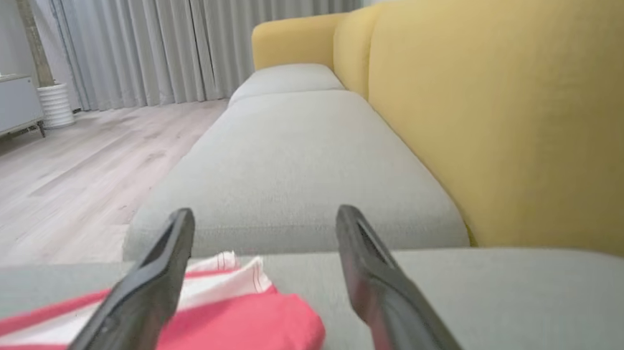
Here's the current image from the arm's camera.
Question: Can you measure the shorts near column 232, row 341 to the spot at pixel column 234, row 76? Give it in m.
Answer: 3.515 metres

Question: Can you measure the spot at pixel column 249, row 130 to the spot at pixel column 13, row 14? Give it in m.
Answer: 3.207 metres

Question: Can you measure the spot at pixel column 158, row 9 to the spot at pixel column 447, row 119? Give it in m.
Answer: 3.392 metres

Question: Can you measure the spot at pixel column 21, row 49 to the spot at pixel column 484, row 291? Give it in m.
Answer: 3.783 metres

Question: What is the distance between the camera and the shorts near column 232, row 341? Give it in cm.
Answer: 23.8 centimetres

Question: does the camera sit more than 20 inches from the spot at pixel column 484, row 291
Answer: no

